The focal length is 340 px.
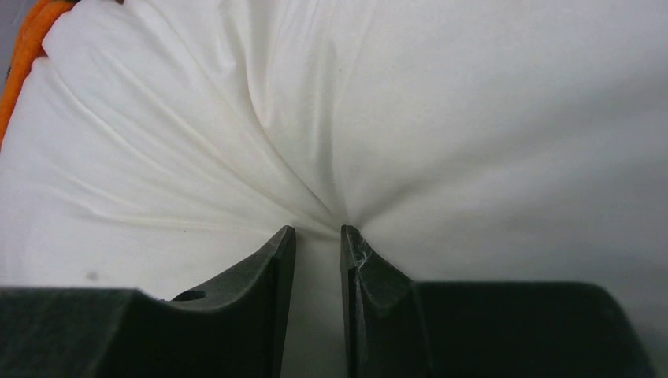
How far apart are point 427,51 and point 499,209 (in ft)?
0.219

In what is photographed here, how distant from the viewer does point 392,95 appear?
138 mm

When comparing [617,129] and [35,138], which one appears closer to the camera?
[617,129]

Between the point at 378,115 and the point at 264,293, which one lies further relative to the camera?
the point at 378,115

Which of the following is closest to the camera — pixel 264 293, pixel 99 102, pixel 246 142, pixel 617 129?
pixel 264 293

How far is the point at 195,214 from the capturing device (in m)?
0.175

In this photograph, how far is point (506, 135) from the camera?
123 millimetres

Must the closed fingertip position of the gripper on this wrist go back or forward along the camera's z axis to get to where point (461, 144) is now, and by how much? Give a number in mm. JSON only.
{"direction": "back", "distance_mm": 23}

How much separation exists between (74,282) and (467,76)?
23.1 cm

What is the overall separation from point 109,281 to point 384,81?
0.583ft

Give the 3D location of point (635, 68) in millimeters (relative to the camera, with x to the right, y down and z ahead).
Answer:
(100, -41, 112)

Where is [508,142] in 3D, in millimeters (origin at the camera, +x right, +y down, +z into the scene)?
(63, -18, 123)

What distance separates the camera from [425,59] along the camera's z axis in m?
0.134

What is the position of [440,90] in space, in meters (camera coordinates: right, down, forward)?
(0.041, -0.039, 0.131)

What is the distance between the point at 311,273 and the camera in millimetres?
144

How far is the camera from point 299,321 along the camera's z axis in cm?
14.1

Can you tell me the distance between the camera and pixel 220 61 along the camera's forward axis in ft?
0.575

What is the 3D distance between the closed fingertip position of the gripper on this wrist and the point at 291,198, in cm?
2.0

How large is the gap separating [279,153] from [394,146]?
0.179 feet

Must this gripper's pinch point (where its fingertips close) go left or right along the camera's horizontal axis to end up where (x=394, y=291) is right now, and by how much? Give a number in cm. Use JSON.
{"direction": "right", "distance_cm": 2.1}

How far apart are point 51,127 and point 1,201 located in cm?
6.0

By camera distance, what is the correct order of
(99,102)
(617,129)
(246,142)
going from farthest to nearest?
(99,102)
(246,142)
(617,129)

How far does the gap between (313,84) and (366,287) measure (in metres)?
0.102

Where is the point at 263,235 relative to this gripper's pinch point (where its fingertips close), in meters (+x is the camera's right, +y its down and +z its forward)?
(-0.025, 0.002, 0.008)

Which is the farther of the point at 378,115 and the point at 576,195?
the point at 378,115

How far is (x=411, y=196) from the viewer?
135mm

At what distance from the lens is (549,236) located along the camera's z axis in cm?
11.8
